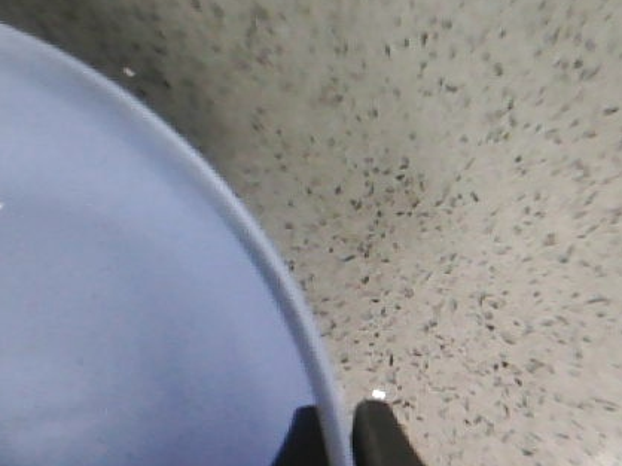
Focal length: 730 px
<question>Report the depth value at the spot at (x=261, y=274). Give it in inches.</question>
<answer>About 6.0 inches from the camera.</answer>
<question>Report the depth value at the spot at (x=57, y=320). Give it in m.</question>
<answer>About 0.151 meters.</answer>
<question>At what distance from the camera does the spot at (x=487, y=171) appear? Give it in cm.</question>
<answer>19.4 centimeters, roughly.</answer>
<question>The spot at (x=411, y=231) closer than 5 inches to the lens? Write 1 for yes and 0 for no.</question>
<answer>0</answer>
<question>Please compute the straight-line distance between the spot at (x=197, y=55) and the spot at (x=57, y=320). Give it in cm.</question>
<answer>About 8.3 centimeters apart.</answer>
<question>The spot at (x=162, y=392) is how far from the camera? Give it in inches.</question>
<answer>Estimated at 5.9 inches.</answer>
